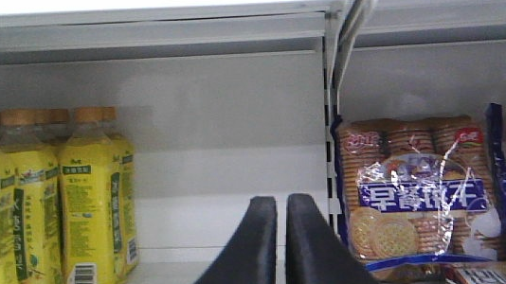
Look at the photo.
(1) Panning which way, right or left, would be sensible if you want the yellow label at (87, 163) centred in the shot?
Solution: left
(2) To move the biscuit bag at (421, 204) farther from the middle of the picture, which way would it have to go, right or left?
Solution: right
